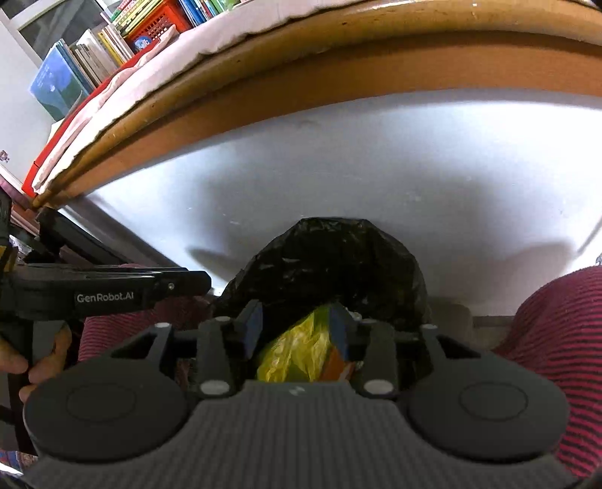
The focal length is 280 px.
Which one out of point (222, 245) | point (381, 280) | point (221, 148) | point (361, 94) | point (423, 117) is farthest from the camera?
point (222, 245)

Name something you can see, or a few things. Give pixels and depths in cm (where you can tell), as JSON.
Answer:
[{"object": "black bin bag", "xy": [331, 263], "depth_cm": 38.8}, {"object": "gold foil wrapper", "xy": [297, 354]}]

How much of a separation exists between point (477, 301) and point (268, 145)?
44.8 cm

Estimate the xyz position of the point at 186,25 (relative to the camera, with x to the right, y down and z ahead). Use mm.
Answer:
(-328, -629, 589)

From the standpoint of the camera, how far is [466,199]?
247mm

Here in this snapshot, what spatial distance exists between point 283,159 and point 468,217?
0.210 metres

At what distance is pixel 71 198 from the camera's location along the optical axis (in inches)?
17.21

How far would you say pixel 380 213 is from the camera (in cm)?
30.9

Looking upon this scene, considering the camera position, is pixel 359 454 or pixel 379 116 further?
pixel 379 116

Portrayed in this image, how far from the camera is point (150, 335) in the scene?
0.080 m

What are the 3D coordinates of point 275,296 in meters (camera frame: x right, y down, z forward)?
(-0.034, 0.081, 0.398)

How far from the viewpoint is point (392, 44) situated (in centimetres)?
11.9

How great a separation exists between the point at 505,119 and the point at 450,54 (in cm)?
8.6

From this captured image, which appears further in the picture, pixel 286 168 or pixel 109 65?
pixel 109 65

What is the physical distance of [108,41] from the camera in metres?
0.542

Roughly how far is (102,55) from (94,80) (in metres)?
0.118

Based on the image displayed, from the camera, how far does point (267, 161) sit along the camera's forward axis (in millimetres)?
277

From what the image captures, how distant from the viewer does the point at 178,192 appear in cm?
36.8
